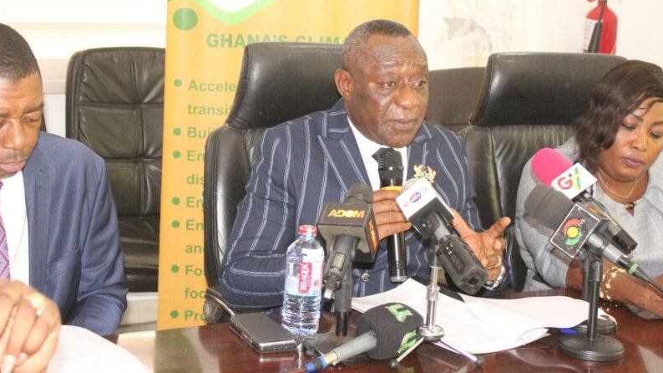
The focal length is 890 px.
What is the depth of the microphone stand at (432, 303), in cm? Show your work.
Edges: (430, 266), (434, 342)
True size ≈ 15.9 cm
Size in pixels = √((434 - 430)² + (342 - 266)²) = 76 px
Distance from the camera = focal length × true size / size in pixels = 890 × 15.9 / 76 = 186.2 cm
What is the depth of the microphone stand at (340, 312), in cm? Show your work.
Edges: (352, 271), (303, 350)
True size ≈ 19.1 cm
Size in pixels = √((352 - 303)² + (350 - 271)²) = 93 px
Distance from the camera = focal length × true size / size in pixels = 890 × 19.1 / 93 = 182.8 cm
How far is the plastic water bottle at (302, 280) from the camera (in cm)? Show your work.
Edges: (308, 224), (299, 337)
True size ≈ 25.4 cm
Size in pixels = √((308 - 299)² + (337 - 224)²) = 113 px
Distance from the camera = focal length × true size / size in pixels = 890 × 25.4 / 113 = 200.1 cm
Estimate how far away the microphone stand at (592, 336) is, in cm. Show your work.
Edges: (588, 253), (617, 361)
True size ≈ 23.7 cm
Size in pixels = √((617 - 588)² + (361 - 253)²) = 112 px
Distance from the camera = focal length × true size / size in pixels = 890 × 23.7 / 112 = 188.3 cm
